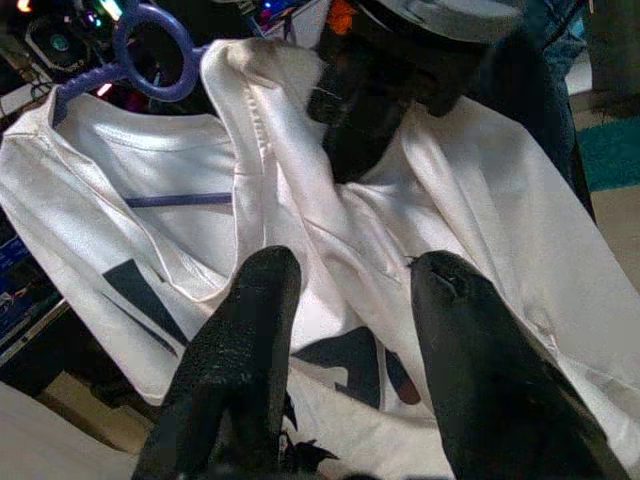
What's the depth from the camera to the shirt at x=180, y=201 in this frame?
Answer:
The shirt at x=180, y=201 has a depth from the camera of 26.1 cm.
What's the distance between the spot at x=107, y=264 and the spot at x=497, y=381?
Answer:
The distance separating the spot at x=107, y=264 and the spot at x=497, y=381 is roughly 27.6 cm.
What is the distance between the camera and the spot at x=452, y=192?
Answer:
From the lens, the spot at x=452, y=192 is about 19.6 cm away.
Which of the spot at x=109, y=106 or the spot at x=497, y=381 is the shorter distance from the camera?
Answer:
Of the spot at x=109, y=106 and the spot at x=497, y=381, the one in front from the camera's view is the spot at x=497, y=381.
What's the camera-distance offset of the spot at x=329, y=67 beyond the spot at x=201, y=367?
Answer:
The depth of the spot at x=329, y=67 minus the depth of the spot at x=201, y=367 comes out to 9.9 cm.
